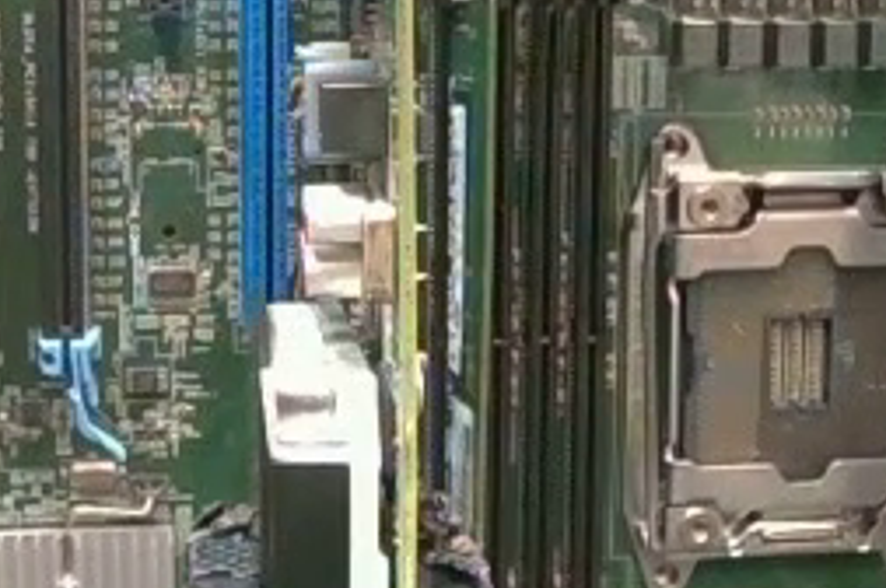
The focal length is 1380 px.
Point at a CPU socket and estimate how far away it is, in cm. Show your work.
Pixel: (793, 295)
Edge pixels: (793, 171), (798, 556)
Size in pixels = √((798 − 793)² + (556 − 171)²) = 385 px
Real size ≈ 8.4 cm
Distance from the camera = focal length × real size ÷ size in pixels = 1380 × 8.4 ÷ 385 = 30.1 cm
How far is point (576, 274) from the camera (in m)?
0.291
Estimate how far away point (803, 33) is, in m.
0.289
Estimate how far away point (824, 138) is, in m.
0.295
